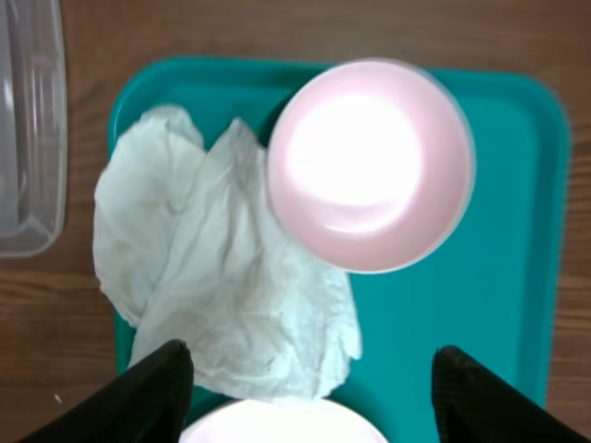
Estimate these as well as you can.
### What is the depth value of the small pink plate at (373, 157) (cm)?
approximately 27.2 cm

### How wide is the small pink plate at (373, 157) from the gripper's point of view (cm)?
approximately 11.8 cm

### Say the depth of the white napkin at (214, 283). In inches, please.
approximately 10.1 in

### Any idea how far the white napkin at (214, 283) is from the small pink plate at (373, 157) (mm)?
approximately 131 mm

